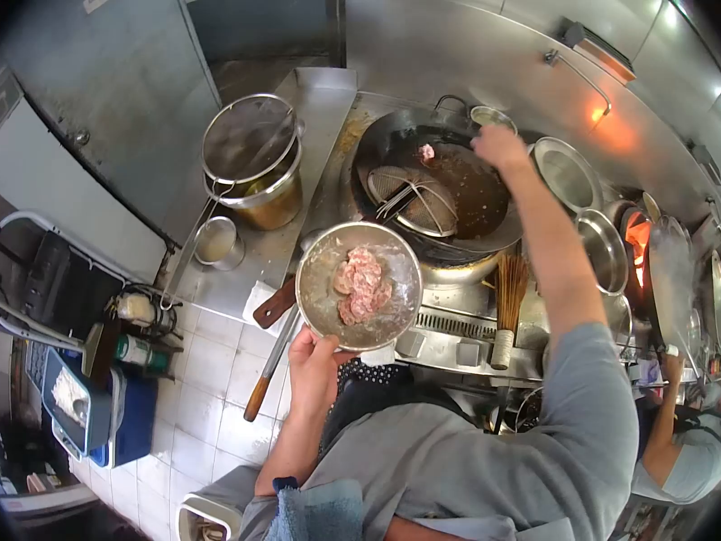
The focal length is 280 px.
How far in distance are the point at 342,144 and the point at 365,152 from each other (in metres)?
0.306

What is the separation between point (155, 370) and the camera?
112.2cm

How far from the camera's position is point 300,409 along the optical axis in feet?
1.019

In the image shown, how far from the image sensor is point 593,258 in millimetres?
569

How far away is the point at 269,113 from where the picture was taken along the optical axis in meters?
0.561

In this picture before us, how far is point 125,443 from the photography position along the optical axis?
2.434 feet

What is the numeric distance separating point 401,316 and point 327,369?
135 mm

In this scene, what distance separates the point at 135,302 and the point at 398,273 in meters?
1.168

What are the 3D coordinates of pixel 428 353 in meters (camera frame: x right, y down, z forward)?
(0.155, 0.189, 0.597)

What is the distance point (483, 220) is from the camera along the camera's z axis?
1.952ft

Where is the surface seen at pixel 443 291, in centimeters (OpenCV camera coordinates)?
(22.3, 5.5, 71.6)

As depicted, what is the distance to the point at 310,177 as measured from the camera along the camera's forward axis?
740 mm

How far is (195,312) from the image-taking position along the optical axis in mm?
1317

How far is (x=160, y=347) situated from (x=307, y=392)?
1375 millimetres

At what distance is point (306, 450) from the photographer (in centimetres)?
32.1

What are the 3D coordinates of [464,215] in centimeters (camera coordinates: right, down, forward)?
(24.2, -12.6, 60.0)

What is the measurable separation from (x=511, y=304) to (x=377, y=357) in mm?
355
